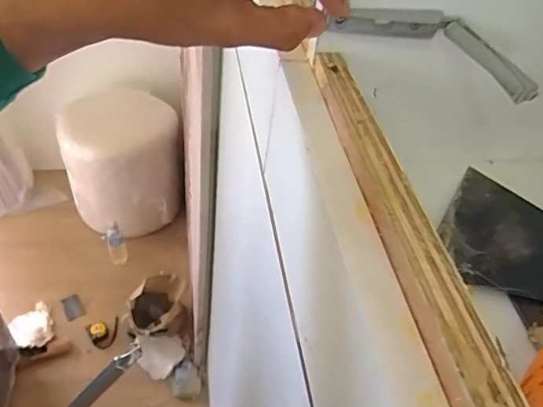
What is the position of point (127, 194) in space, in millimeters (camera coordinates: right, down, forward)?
(-549, -33, 1738)

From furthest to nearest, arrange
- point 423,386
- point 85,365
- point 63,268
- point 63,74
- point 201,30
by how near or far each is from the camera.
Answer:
point 63,268 → point 63,74 → point 85,365 → point 201,30 → point 423,386

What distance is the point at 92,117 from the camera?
1763 mm

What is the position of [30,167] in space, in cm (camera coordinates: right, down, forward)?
(-98.5, -14.8, 185.0)

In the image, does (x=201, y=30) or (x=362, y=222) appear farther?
(x=201, y=30)

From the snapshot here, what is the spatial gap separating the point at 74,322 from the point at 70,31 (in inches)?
58.34

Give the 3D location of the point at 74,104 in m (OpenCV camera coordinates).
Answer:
(-0.746, -0.374, 1.743)

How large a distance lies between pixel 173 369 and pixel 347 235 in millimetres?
1392

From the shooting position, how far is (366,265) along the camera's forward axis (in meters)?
0.206

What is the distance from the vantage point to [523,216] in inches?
14.25

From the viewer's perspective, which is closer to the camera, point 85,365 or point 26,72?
point 26,72

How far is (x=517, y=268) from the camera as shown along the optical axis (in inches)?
12.60

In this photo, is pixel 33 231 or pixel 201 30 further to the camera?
pixel 33 231

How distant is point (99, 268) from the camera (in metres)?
1.796

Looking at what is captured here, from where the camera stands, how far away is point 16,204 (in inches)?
73.39

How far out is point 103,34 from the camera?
0.276 meters

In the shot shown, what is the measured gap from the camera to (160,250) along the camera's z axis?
1.833 meters

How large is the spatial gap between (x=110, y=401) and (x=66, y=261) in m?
0.659

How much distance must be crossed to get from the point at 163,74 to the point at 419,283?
1.677 m

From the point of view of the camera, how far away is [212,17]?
26.3 cm

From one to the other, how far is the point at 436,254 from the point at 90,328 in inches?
60.49

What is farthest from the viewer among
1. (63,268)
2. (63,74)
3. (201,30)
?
(63,268)

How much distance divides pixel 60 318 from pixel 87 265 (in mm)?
292
